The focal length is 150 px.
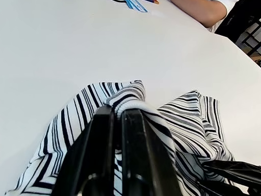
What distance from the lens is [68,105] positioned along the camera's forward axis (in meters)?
0.186

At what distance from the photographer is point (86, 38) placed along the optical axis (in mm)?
296

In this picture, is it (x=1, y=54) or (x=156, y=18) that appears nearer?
(x=1, y=54)

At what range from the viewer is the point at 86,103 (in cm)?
18.8

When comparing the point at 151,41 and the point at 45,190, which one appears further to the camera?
the point at 151,41

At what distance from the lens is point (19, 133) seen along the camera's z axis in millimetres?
152

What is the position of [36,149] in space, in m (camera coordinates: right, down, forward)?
(-0.092, 0.051, 0.148)

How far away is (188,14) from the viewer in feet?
2.385

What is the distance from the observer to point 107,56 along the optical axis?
0.948ft

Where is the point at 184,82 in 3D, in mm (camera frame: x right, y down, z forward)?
(118, -33, 342)

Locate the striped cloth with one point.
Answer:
(188, 117)

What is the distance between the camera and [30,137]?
153mm

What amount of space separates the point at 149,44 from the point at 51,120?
300 mm

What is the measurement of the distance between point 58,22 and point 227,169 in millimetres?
349

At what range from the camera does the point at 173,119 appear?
23.9cm

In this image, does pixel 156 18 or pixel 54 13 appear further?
pixel 156 18

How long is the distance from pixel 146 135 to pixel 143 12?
530mm
